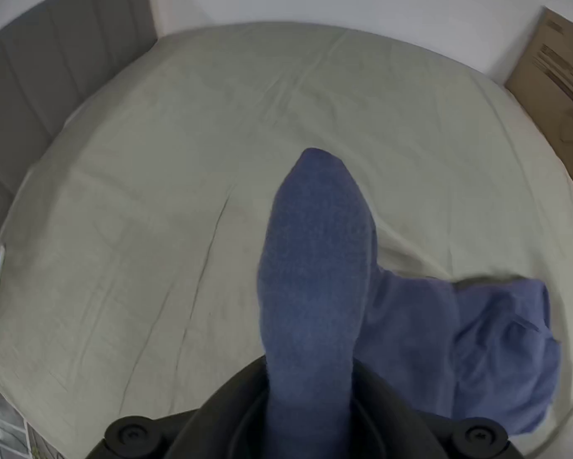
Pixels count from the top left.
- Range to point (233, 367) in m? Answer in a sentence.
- The estimated depth of point (233, 367) from the camera is 0.173 m.
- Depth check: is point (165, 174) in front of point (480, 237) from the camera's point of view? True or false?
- False.
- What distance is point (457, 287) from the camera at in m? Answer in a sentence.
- Judging by eye, point (457, 287) is 0.195 m from the camera.
